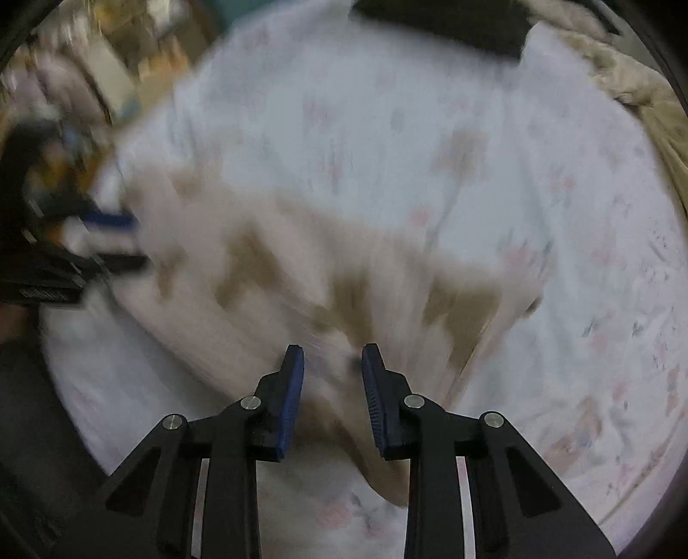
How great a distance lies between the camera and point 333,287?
15.1 centimetres

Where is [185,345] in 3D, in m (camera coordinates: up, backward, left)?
(-0.040, -0.155, 0.099)

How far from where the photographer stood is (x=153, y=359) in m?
0.165

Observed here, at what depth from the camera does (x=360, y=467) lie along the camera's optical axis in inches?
5.07

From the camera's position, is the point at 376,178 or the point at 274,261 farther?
the point at 376,178

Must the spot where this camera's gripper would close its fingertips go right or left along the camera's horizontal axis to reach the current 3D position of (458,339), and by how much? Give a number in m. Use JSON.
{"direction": "right", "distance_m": 0.071}

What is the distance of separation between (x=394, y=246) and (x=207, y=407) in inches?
6.26

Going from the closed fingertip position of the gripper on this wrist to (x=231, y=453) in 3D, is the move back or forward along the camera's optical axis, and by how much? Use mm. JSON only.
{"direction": "back", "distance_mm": 73}

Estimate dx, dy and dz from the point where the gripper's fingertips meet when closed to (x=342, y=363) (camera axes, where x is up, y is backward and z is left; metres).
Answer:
(-0.005, -0.009, -0.004)

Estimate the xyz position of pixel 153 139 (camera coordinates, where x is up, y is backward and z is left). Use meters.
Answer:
(0.187, -0.240, 0.229)

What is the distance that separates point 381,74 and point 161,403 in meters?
0.385

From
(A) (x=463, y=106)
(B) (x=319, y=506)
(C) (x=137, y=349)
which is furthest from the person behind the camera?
(A) (x=463, y=106)

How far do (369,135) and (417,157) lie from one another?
4.6cm

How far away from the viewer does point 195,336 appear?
0.155 metres

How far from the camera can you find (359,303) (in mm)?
149

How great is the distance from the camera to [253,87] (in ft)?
0.806

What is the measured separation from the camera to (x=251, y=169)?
0.662 ft

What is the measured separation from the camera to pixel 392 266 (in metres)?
0.154

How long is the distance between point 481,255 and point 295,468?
0.185 meters

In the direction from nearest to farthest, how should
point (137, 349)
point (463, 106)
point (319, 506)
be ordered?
point (319, 506)
point (137, 349)
point (463, 106)

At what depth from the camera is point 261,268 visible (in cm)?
15.8

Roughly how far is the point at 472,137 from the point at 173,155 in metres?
0.300

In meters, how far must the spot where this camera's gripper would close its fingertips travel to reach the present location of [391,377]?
0.040

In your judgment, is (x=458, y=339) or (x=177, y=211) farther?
(x=177, y=211)

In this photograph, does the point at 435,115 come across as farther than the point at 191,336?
Yes

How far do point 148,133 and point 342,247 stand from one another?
1.056 feet

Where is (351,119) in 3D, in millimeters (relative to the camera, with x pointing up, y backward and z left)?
(150, -204, -16)
